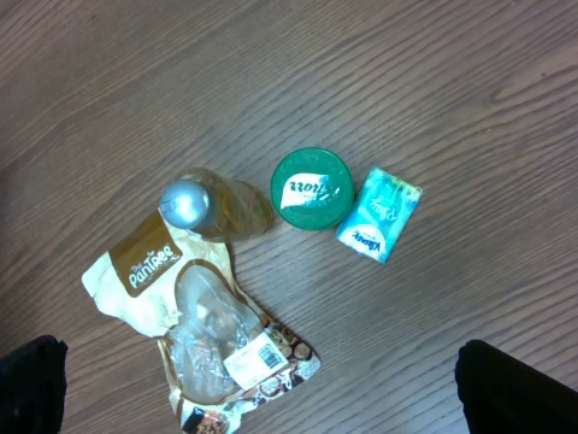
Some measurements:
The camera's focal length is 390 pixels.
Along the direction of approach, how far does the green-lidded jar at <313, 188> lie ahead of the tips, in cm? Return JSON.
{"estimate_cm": 20.9}
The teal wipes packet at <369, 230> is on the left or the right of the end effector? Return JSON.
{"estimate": "right"}
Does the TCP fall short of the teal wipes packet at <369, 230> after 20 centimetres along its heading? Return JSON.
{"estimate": true}
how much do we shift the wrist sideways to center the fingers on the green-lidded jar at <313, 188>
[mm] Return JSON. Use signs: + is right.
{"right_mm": 31}
